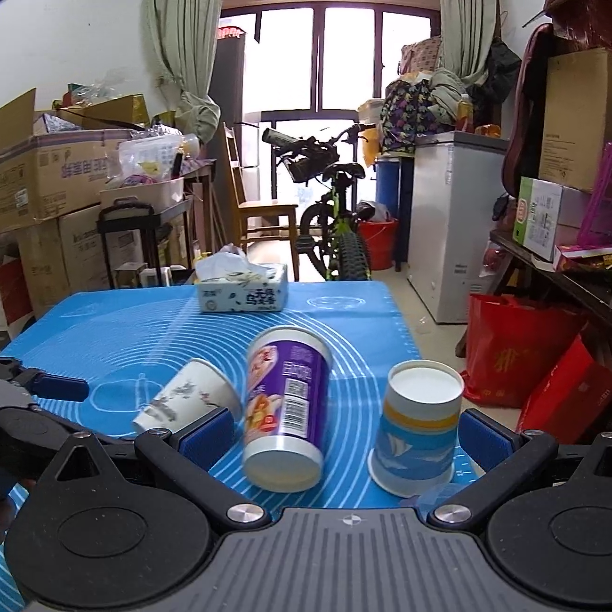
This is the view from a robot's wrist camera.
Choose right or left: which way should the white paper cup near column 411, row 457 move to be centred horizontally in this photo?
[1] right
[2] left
[2] left
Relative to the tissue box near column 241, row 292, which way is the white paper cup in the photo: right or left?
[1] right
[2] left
[1] right
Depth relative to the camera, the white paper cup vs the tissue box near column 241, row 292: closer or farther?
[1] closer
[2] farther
[1] closer
